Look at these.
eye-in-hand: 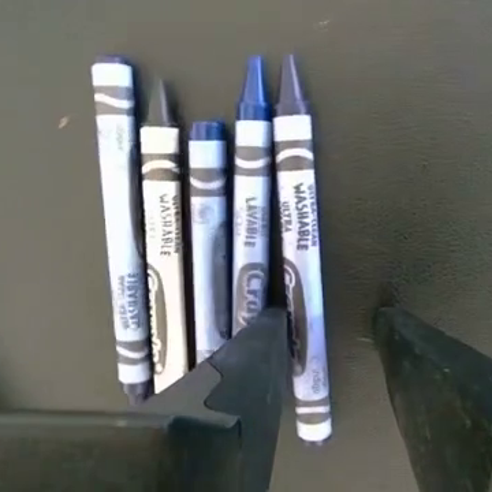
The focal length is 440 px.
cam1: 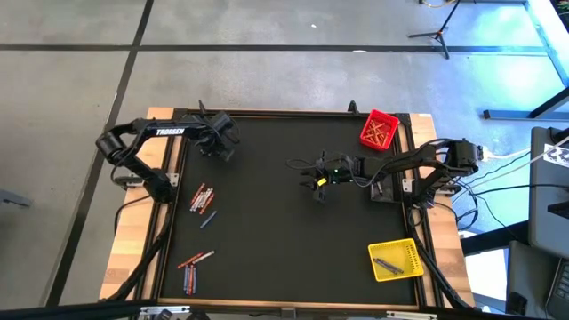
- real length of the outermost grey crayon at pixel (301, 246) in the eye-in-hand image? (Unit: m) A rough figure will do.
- Around 0.09 meters long.
